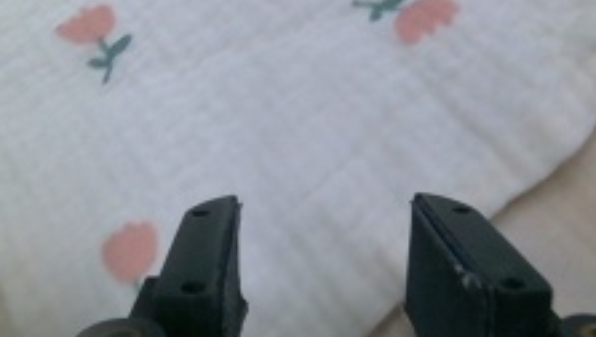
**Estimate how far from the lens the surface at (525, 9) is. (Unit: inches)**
6.2

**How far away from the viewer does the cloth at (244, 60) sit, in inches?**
6.3

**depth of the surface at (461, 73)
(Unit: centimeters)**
14.9

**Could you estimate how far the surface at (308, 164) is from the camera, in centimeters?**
14.1

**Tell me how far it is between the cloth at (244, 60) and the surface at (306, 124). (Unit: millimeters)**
28

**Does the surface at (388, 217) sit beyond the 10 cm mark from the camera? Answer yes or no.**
yes

